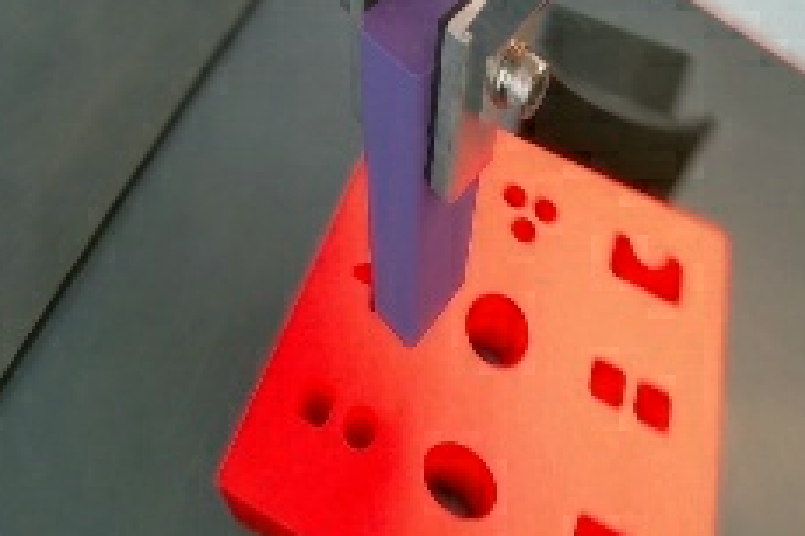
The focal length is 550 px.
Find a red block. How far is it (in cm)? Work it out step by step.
Pixel: (526, 488)
Edges: (291, 312), (716, 502)
Span in the image = sqrt((716 - 291)**2 + (502 - 312)**2) = 466 px
True span ~ 22.9 cm
Distance from the camera = focal length * true span / span in the image = 550 * 22.9 / 466 = 27.0 cm
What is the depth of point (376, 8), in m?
0.128
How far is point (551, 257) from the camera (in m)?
0.328
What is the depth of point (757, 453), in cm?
33.3
